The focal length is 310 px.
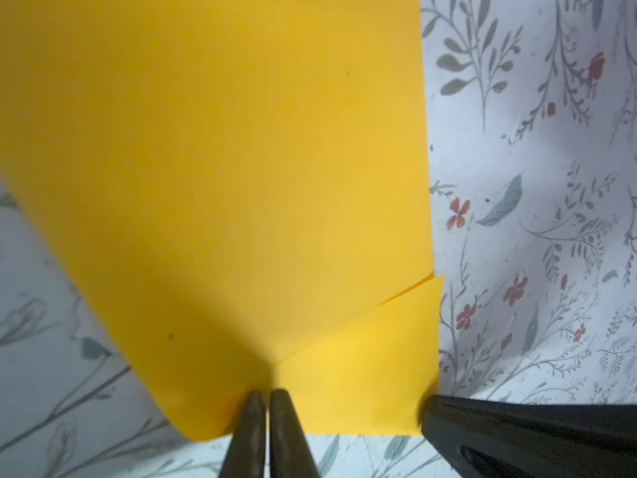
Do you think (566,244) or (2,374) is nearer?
(2,374)

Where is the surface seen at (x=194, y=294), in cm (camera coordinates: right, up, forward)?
(-3.2, -1.3, 7.4)

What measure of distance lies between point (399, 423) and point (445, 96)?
0.126 m

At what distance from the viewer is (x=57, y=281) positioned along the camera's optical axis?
5.7 centimetres

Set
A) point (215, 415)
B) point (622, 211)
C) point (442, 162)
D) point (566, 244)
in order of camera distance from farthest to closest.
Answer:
1. point (622, 211)
2. point (566, 244)
3. point (442, 162)
4. point (215, 415)

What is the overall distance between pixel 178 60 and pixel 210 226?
0.034 m

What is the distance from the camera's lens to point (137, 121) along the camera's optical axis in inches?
2.25

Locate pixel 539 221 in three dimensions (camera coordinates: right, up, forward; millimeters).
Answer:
(100, 8, 159)

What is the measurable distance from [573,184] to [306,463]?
172 millimetres

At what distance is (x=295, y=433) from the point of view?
2.91 inches

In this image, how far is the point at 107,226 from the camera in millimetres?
59

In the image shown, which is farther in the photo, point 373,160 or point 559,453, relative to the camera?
point 559,453

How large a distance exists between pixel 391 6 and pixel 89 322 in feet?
0.343

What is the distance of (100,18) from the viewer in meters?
0.050

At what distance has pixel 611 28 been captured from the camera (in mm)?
143

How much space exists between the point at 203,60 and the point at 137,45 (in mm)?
13

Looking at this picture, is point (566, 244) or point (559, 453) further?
point (566, 244)

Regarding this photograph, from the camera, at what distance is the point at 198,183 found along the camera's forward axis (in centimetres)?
6.7

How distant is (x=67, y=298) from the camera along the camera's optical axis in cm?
5.9

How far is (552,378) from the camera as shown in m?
0.231

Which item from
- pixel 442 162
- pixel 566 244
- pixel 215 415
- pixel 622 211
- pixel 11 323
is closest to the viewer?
pixel 11 323

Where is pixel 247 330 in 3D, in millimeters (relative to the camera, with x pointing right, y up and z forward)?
(-21, -24, 85)

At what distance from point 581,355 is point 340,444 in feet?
0.690
